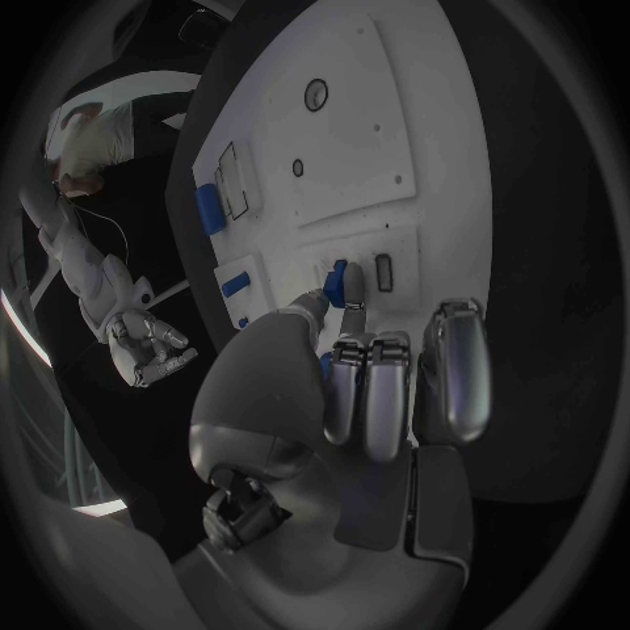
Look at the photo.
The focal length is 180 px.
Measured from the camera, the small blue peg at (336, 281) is 0.135 meters away.
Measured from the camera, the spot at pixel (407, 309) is 0.126 meters away.
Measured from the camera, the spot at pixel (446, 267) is 0.103 meters away.
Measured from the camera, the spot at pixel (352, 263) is 0.136 meters away.
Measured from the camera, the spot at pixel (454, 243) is 0.094 meters away.
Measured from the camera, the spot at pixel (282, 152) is 0.134 meters away.
